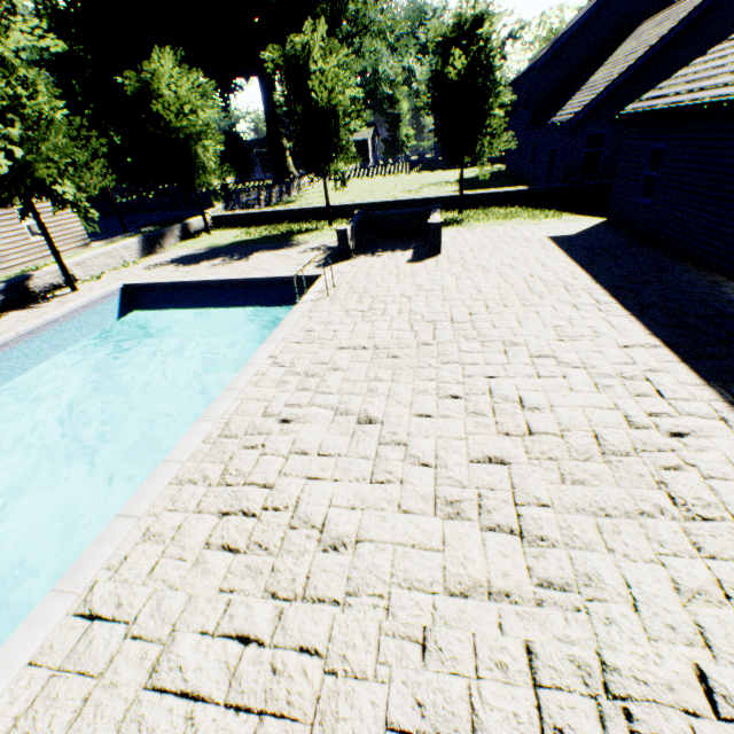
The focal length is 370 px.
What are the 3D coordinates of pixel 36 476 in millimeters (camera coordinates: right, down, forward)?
(-7142, 2364, 7922)

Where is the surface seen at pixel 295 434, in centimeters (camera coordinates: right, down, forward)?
(-101, 94, 516)

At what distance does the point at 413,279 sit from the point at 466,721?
9381 mm

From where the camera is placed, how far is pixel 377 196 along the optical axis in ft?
92.2

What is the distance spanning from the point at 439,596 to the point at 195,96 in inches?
847

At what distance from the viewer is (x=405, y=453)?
4621 millimetres

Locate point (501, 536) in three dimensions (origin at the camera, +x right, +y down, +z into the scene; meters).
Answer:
(1.31, 1.64, 3.55)

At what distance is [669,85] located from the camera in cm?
1108

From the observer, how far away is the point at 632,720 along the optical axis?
2.38m

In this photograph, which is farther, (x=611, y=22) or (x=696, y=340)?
(x=611, y=22)

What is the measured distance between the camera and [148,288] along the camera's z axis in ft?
42.8

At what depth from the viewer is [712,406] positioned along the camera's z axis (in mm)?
4805

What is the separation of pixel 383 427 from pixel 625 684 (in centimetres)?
329

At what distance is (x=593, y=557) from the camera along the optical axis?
3.29m

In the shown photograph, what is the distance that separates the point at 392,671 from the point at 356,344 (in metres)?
5.34

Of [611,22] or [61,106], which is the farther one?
[611,22]

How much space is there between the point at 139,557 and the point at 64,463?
634 cm

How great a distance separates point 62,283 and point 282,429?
1328cm

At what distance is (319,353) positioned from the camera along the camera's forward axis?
7137 millimetres

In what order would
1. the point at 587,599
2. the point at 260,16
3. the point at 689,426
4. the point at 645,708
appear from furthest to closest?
the point at 260,16 > the point at 689,426 > the point at 587,599 > the point at 645,708

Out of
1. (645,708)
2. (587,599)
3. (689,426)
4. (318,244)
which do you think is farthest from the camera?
(318,244)

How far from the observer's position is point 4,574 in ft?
19.0

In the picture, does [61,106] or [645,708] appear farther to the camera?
[61,106]
